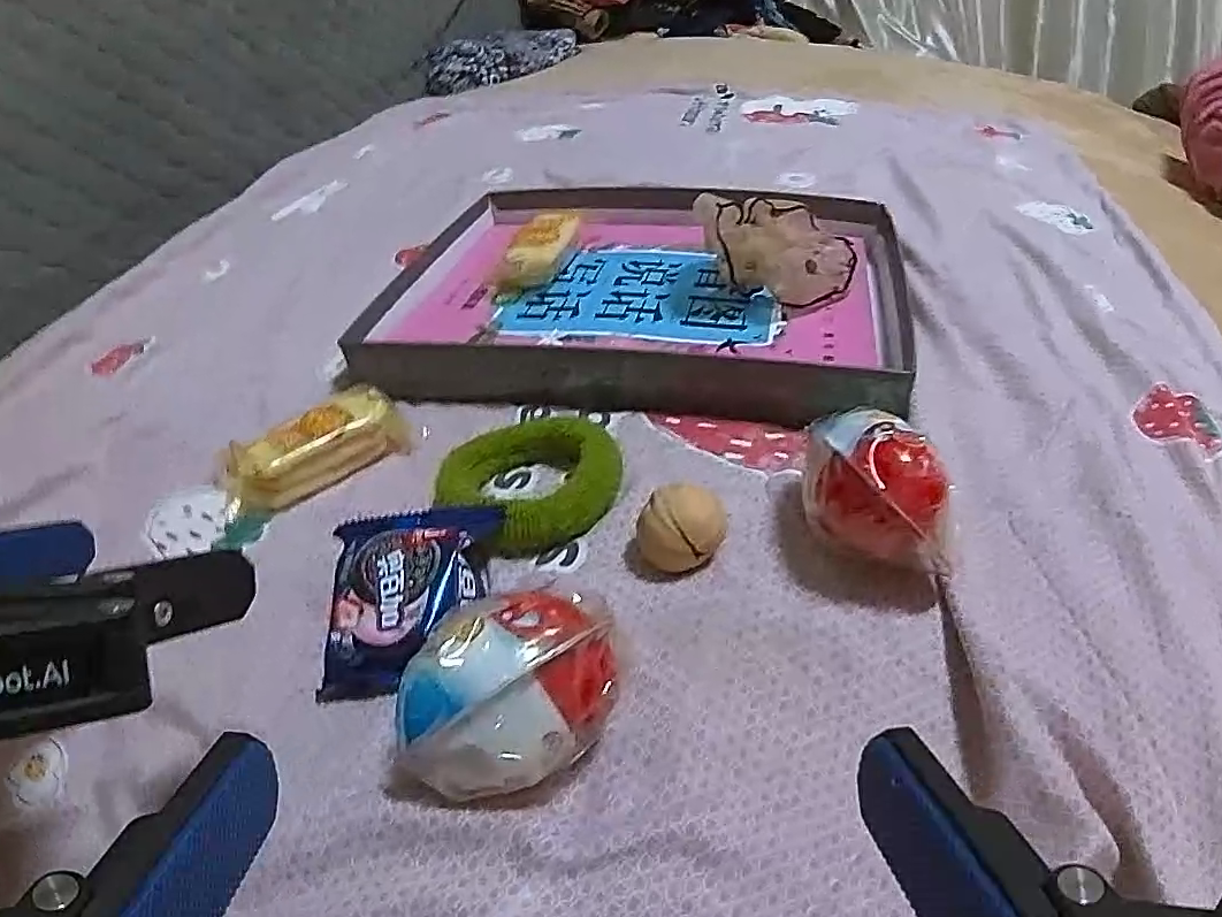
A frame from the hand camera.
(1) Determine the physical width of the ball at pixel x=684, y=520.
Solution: 3.0 cm
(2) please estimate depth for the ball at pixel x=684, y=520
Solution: 24.0 cm
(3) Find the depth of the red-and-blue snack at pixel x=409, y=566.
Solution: 24.3 cm
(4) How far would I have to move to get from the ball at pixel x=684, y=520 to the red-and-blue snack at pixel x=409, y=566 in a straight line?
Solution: 9.7 cm
